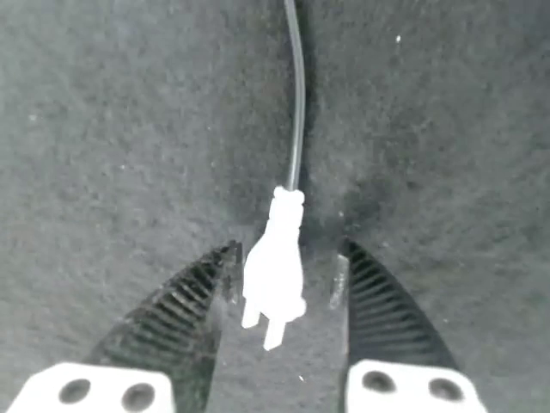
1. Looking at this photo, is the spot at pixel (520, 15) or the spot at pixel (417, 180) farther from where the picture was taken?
the spot at pixel (417, 180)
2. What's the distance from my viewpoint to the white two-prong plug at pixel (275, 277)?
11.5 cm
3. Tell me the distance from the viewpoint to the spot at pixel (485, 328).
14.5 cm
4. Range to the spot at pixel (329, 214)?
12.5 cm
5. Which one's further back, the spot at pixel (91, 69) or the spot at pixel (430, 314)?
the spot at pixel (430, 314)
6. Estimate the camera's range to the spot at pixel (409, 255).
13.1 cm
